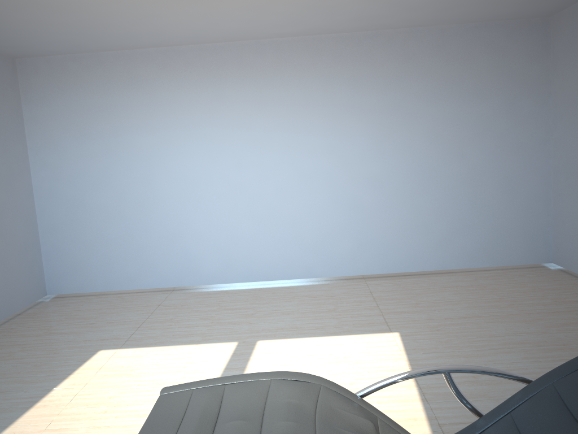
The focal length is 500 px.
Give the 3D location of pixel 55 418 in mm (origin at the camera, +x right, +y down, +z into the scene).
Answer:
(-1512, 1300, 3234)

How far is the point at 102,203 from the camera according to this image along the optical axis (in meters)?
6.15

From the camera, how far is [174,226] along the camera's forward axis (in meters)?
6.17

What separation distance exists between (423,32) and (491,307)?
3206mm

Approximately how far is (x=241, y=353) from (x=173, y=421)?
2.36 m

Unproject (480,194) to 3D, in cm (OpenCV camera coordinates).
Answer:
(231, -28, 604)

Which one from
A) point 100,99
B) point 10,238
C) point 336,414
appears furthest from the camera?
point 100,99

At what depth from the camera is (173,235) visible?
20.3ft

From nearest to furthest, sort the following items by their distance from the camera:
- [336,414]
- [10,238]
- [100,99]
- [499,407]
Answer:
[336,414] < [499,407] < [10,238] < [100,99]

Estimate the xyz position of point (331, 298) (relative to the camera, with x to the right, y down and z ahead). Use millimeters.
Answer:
(465, 883, 5457)

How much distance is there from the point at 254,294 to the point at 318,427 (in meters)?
4.13

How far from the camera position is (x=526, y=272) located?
5.95 metres

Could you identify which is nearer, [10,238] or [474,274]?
[10,238]

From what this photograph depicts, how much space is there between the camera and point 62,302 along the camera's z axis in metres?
6.09

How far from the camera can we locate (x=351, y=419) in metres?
1.85

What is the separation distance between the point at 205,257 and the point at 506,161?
12.5 feet

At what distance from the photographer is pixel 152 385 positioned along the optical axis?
362 cm

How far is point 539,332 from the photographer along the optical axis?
4084 millimetres

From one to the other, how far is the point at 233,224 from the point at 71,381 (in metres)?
2.81

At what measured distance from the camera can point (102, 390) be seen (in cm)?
359

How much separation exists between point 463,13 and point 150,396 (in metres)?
4.81

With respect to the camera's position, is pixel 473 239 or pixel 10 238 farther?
pixel 473 239
